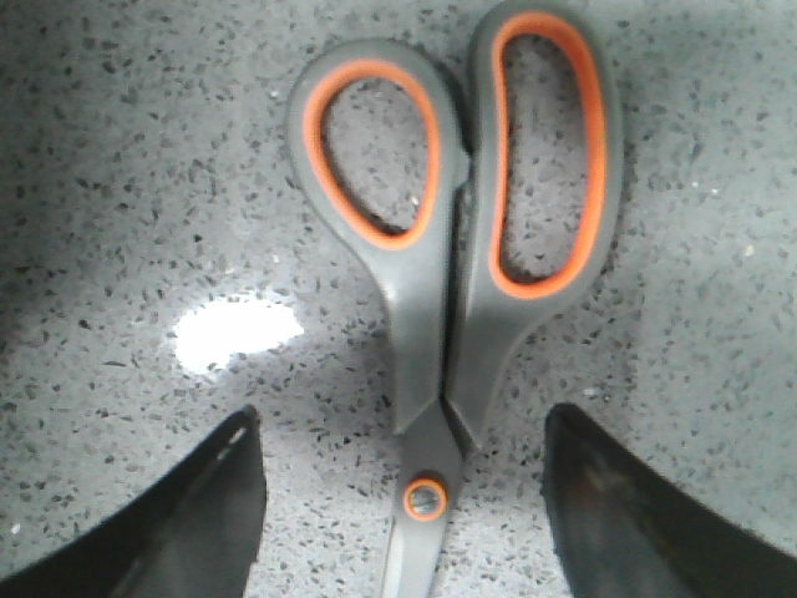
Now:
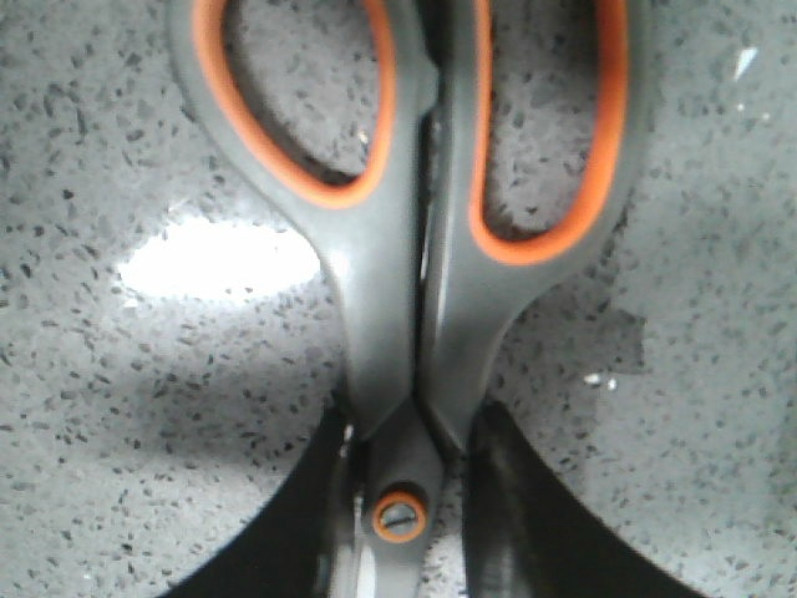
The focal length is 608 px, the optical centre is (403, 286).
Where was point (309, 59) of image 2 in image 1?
[379, 145]
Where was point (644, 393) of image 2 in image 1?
[631, 404]
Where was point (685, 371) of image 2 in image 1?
[663, 388]
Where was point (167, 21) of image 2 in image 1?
[284, 118]
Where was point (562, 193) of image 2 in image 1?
[562, 245]
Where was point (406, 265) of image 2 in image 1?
[440, 296]
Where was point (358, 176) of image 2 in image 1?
[409, 228]
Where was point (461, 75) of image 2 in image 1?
[485, 158]
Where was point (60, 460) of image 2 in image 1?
[166, 446]
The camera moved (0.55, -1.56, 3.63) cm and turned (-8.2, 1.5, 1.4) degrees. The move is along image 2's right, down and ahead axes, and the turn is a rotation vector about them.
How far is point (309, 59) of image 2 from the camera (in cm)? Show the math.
Match in image 1: (379, 145)
Lens distortion: small
Corrected for the turn = (379, 145) rotated by (8.2, -1.5, -1.4) degrees = (357, 50)
Parallax in x = 357 - 309 = 48 px
Pixels from centre = 357 - 403 = -46 px
Depth = (focal length * move right - pixels from centre * move ahead) / parallax = (608 * 0.55 - (-46) * 3.63) / 48 = (334.4 - (-166.98)) / 48 = 501.38 / 48 = 10.4 cm
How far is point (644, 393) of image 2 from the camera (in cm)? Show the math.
Match in image 1: (631, 404)
Lens distortion: small
Corrected for the turn = (631, 404) rotated by (8.2, -1.5, -1.4) degrees = (611, 310)
Parallax in y = 310 - 393 = -83 px
Pixels from centre = 310 - 286 = 24 px
Depth = (focal length * move down - pixels from centre * move ahead) / parallax = (608 * (-1.56) - 24 * 3.63) / (-83) = (-948.48 - 87.12) / (-83) = -1035.6 / (-83) = 12.5 cm
